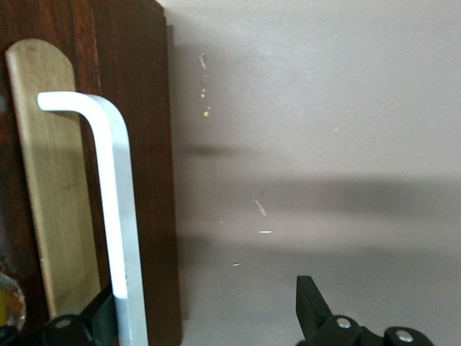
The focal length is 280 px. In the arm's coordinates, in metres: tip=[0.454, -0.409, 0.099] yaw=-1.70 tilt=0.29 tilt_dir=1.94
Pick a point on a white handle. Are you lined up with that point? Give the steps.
White handle: at (103, 115)
Going straight down, the gripper lands at: (250, 217)
Error right in the picture ≈ -0.032 m
Error up in the picture ≈ 0.098 m
Picture right, in the arm's axes = (cos(yaw), sin(yaw)) = (cos(-1.70), sin(-1.70)) = (-0.129, -0.992)
Picture up, in the arm's axes = (-sin(yaw), cos(yaw)) = (0.992, -0.129)
Move = error right × picture right + error up × picture up = -0.032 × (-0.129, -0.992) + 0.098 × (0.992, -0.129) = (0.101, 0.019) m
New position = tip + move = (0.454, -0.409) + (0.101, 0.019) = (0.555, -0.390) m
Length of the move = √(0.101² + 0.019²) = 0.103 m
Lined up (within 0.02 m)? 0.103 ≥ 0.02, so no
